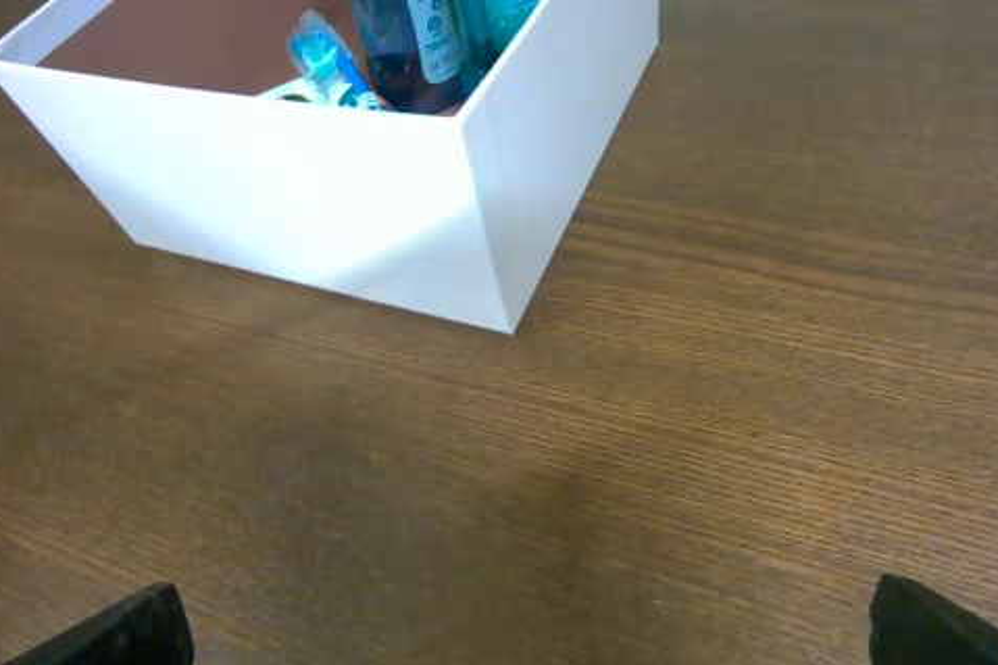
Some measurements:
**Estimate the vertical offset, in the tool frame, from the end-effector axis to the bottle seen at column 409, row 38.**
You'd move 0.082 metres up.

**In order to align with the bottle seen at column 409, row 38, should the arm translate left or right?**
I'm going with left.

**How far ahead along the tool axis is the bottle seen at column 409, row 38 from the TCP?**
It's 0.256 metres.

